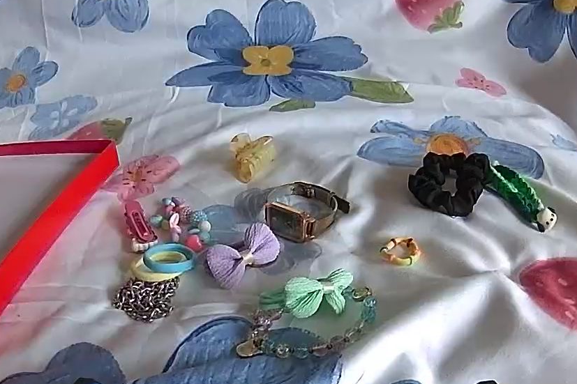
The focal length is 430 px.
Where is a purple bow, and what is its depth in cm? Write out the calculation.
Location: (260, 247)
Edge pixels: (211, 274), (273, 233)
Size in the image = sqrt((273 - 211)^2 + (274 - 233)^2) = 74 px
True size: about 4.8 cm
Depth = focal length * true size / size in the image = 430 * 4.8 / 74 = 27.9 cm
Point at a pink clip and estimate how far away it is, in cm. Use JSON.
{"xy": [136, 222], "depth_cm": 32.5}
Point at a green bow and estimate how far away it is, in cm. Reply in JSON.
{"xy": [303, 295], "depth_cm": 22.5}
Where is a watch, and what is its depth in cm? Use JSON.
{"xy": [295, 219], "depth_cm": 30.4}
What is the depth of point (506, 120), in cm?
45.8
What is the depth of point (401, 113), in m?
0.455
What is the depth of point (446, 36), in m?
0.582
